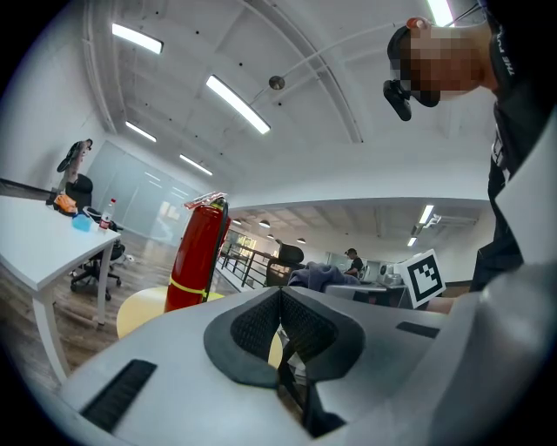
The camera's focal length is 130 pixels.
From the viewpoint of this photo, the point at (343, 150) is 2.302 m away.
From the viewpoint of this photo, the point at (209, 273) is 0.346 m away.
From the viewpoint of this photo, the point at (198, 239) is 0.350 m away.
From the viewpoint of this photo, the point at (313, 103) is 1.876 m away.
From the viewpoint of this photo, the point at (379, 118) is 1.574 m away.
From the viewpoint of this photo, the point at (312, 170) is 2.661 m away.
